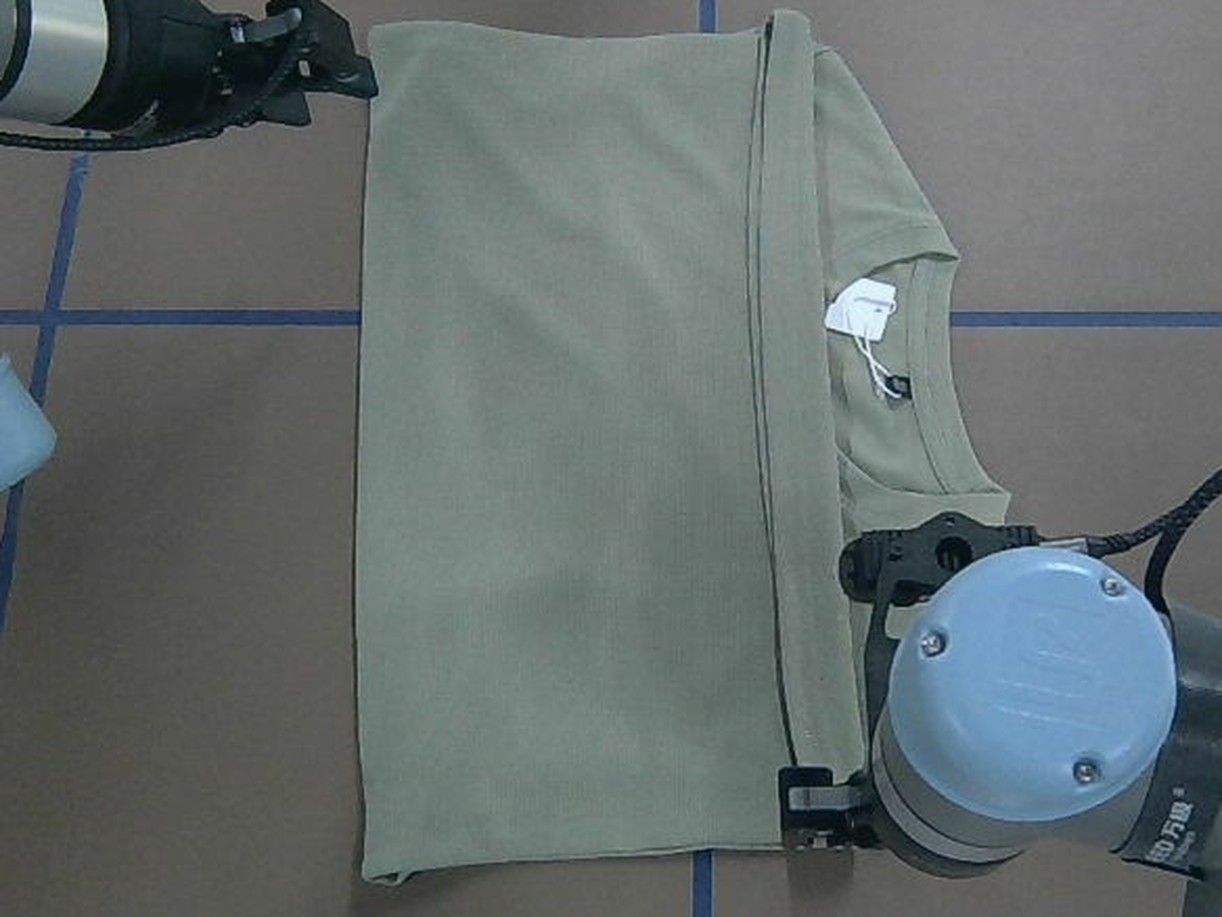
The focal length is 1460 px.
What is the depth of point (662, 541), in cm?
83.9
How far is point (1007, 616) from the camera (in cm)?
41.2
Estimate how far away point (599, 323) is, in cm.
88.9
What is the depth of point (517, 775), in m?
0.782
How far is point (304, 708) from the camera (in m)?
0.816
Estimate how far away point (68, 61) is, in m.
0.604
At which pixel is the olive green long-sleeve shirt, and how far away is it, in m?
(595, 252), 0.902 m
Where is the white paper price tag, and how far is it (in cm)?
(863, 310), 90.0 cm
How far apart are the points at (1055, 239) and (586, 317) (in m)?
0.300
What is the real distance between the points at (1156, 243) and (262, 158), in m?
0.572
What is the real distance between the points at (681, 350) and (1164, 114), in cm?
35.9
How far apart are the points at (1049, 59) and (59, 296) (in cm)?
65.0
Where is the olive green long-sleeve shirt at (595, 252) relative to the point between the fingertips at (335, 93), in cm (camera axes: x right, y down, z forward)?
13.2, 7.0, 10.1
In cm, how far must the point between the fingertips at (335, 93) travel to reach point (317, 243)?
13.9
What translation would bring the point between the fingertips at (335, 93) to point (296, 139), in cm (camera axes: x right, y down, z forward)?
-6.4, -0.9, 14.0
